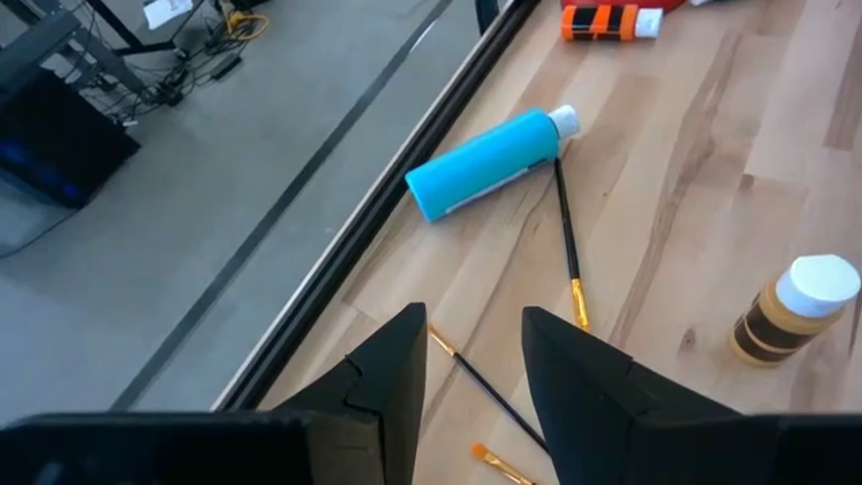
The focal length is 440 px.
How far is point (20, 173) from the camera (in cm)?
188.1
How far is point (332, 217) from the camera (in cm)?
161.8
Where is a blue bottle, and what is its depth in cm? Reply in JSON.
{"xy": [485, 162], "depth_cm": 38.1}
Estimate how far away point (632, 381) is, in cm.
6.7
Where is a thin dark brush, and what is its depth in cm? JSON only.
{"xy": [501, 402], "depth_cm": 31.1}
